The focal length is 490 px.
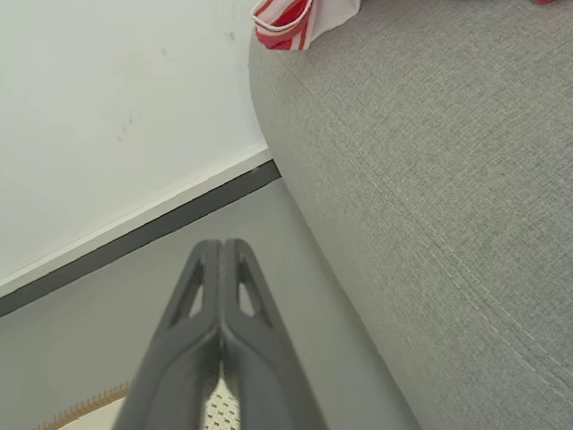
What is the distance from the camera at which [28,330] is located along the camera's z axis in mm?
774

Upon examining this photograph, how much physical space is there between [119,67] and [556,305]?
0.60 meters

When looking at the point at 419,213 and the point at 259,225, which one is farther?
the point at 259,225

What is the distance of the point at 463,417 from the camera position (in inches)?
9.10

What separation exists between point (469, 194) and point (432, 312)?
0.06 m

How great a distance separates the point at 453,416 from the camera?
0.784 ft

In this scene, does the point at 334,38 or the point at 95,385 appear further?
the point at 95,385

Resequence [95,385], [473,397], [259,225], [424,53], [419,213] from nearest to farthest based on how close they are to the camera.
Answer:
[473,397]
[419,213]
[424,53]
[95,385]
[259,225]

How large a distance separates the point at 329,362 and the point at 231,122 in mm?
378

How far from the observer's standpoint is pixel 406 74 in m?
0.30

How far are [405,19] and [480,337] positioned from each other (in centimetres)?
21.7

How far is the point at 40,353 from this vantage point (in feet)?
2.40

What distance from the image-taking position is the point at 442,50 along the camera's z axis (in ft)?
0.96

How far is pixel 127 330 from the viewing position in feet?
2.32

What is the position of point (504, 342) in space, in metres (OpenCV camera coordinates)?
(0.091, 0.054, 0.205)

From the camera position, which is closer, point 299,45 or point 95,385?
point 299,45

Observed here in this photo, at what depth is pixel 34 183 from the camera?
2.270 feet

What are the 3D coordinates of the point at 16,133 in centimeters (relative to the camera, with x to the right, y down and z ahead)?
(-38.0, -11.5, 64.1)

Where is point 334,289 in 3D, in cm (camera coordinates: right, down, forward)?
(6.2, 9.7, 63.1)

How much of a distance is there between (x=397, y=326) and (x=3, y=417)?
0.68 meters

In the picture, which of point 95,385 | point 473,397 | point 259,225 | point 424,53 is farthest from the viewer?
point 259,225

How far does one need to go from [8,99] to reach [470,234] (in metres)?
0.62

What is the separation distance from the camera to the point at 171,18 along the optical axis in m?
0.62
